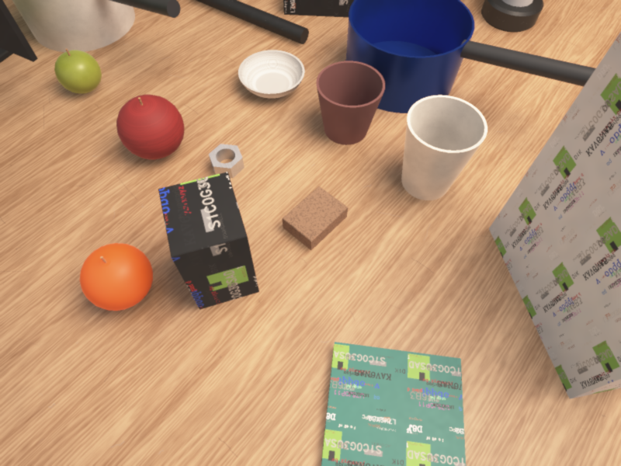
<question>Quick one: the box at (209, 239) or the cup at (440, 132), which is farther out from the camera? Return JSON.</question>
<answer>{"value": "cup"}</answer>
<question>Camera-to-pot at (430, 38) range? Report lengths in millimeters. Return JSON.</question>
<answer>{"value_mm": 692}</answer>
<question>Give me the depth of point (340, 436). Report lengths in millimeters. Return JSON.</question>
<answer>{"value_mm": 401}</answer>
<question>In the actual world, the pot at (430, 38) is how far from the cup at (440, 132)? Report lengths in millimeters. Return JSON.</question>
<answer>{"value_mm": 238}</answer>
